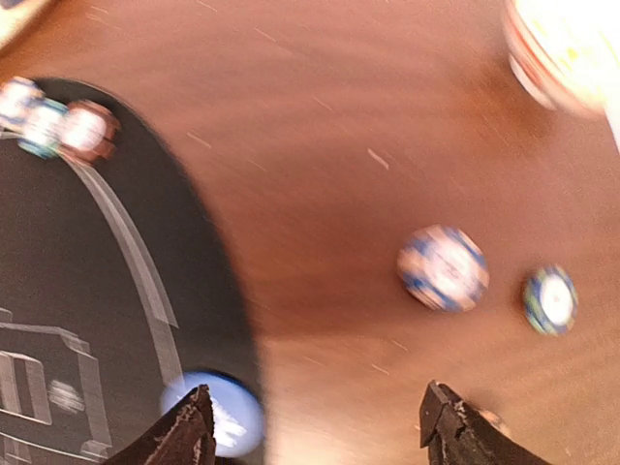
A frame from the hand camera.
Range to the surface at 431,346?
0.169 m
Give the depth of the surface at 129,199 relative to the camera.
0.171 m
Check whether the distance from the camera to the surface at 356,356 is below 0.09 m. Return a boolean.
false
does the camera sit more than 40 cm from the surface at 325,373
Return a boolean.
false
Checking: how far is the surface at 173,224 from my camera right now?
0.170 m
